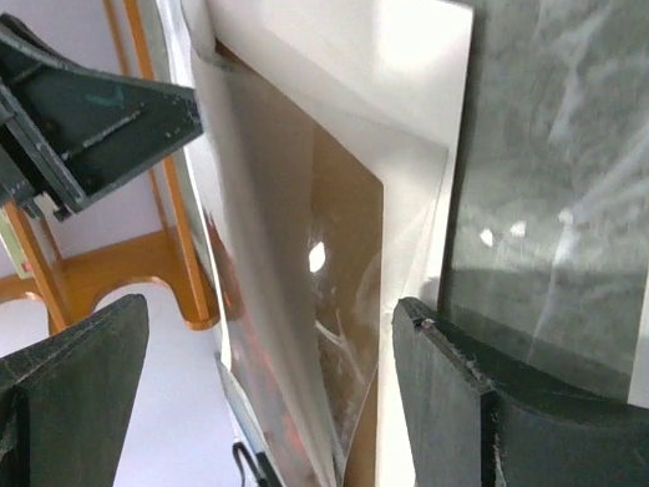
Q1. Can you tell if the spot at (402, 348) is closer to the camera than the brown backing board at (350, 229)? Yes or no?
A1. yes

Q2. Is the spot at (229, 125) further away from the camera than the spot at (436, 303)? Yes or no?
A2. yes

Q3. What depth does the camera see the spot at (59, 106) at (cm)? Digits only.
A3. 23.8

Q4. What distance separates the spot at (512, 71) from the camera (cm)? Digits only.
A4. 10.0

Q5. Estimate the camera's range to the spot at (553, 171). Give it in cm. Digits only.
A5. 9.9

Q6. What's the camera's distance to the spot at (495, 395) (cm)? Digits only.
A6. 8.0

Q7. Measure how far the spot at (436, 303) and the brown backing board at (350, 229) are from each other. Give it in cm. Digits only.
A7. 4.5

